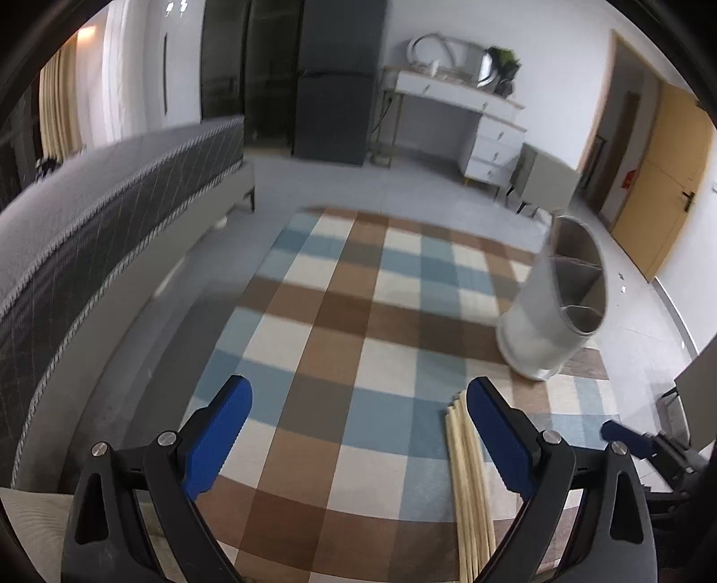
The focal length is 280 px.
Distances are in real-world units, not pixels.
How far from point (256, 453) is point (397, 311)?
235 mm

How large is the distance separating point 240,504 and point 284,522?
0.04 m

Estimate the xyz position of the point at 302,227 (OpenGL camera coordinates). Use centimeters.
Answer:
(-9.5, 13.7, -46.0)

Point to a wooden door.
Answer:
(663, 179)

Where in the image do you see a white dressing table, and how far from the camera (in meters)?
[448, 93], 1.233 meters

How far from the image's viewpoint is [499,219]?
145.2 cm

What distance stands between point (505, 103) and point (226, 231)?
1760 millimetres

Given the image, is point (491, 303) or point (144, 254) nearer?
point (491, 303)

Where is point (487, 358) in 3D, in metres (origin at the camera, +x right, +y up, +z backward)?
(0.161, -0.065, -0.313)

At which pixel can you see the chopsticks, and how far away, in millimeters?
(468, 484), 209 millimeters

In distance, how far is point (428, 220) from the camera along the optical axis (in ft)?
4.18

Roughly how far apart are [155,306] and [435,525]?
91.5 centimetres

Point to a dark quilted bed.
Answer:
[90, 215]

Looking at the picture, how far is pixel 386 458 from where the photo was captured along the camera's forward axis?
8.85 inches

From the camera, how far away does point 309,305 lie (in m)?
0.34

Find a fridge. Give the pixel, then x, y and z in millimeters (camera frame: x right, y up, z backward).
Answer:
(340, 76), at (-102, 1353, -1208)

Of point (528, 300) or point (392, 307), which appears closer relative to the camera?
point (528, 300)

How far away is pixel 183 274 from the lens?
2.702ft

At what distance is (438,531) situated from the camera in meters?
0.18

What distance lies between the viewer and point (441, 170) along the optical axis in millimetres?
1886

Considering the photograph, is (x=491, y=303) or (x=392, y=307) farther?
(x=491, y=303)

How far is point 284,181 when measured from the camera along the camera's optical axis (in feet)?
4.61
